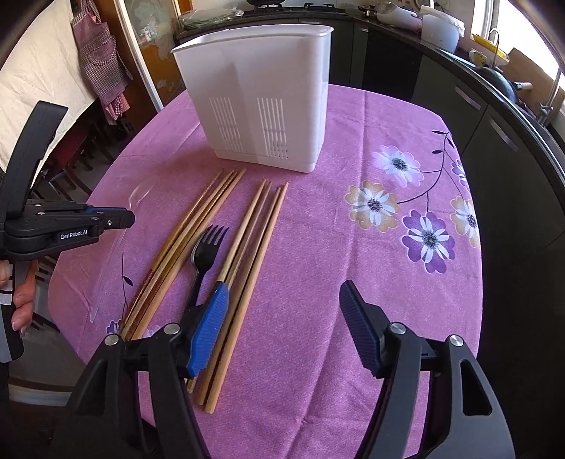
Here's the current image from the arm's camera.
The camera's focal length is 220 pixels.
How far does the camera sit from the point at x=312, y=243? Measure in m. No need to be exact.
0.20 meters from the camera.
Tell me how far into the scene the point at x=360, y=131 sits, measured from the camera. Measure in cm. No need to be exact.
Its depth is about 28 centimeters.
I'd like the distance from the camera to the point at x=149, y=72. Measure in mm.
It's about 824 millimeters away.
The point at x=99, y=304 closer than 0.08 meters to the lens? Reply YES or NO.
NO
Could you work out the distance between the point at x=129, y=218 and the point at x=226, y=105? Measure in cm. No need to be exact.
Around 15 centimeters, point to point.
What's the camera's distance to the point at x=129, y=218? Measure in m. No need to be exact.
About 0.19 meters from the camera.
